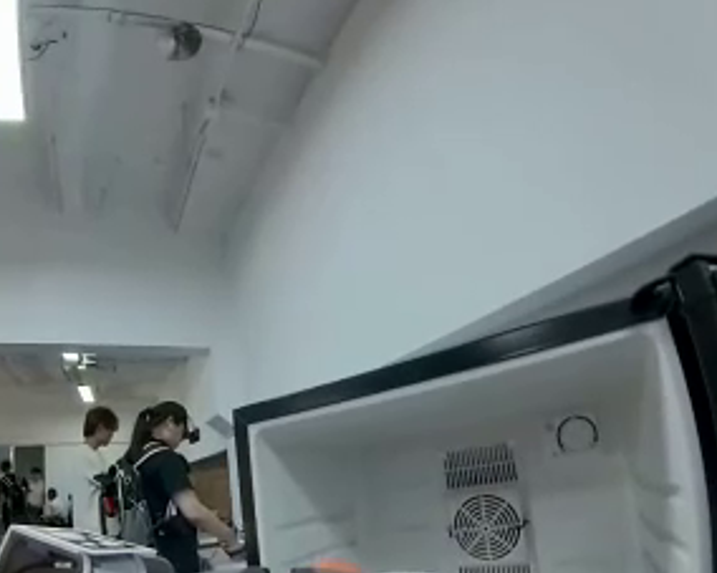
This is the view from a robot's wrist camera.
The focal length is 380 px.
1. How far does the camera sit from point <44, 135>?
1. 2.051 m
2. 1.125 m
1
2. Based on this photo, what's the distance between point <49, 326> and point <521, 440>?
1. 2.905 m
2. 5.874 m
1
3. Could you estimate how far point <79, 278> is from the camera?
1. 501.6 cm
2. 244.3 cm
2
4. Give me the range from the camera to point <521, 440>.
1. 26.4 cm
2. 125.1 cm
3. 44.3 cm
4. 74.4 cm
3
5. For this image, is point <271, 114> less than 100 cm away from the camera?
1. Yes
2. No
2
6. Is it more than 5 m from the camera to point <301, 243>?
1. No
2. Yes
1
